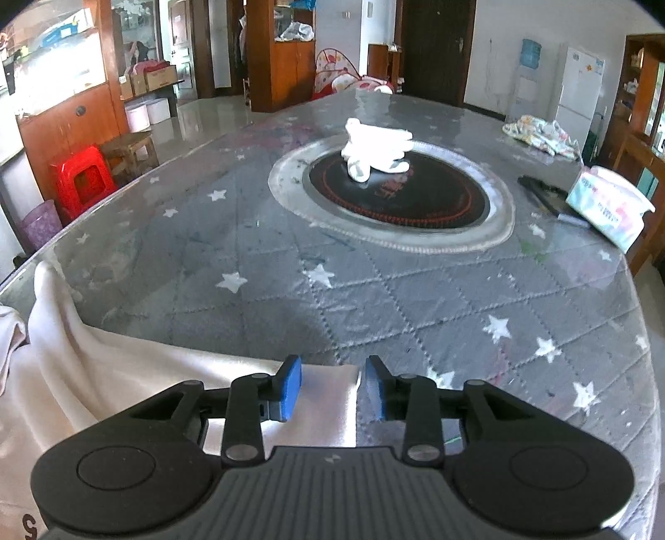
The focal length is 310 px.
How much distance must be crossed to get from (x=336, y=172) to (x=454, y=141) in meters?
0.282

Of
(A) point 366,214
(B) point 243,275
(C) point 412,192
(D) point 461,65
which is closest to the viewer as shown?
(B) point 243,275

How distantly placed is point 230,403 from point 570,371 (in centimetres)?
23.4

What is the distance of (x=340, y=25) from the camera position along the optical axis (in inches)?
100.64

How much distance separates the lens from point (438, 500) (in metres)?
0.040

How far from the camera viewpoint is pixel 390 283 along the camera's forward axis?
0.239 m

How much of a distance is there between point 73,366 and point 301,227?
23.3 centimetres

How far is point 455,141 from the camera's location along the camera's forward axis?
0.500m

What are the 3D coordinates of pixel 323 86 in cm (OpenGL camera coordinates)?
(-9.5, 229.2, -299.0)

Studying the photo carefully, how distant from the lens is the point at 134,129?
2743 mm

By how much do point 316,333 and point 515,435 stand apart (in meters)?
0.159

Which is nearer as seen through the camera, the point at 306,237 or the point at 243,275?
the point at 243,275

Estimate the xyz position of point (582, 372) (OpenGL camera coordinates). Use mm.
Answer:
(195, -66, -176)

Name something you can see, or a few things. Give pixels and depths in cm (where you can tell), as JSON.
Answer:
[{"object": "patterned cloth", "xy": [540, 133], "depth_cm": 56.6}, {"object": "tissue pack", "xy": [607, 204]}, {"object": "black round hotplate", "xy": [399, 195], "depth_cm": 34.3}, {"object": "white folded cloth", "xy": [376, 152], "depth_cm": 39.8}, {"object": "garment", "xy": [125, 374], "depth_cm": 16.1}, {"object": "red stool", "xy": [83, 179], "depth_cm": 120.9}]

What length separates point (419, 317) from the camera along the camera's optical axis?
215mm

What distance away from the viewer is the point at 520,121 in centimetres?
60.9

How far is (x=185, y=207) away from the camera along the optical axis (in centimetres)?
31.6

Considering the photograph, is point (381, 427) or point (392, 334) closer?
point (381, 427)
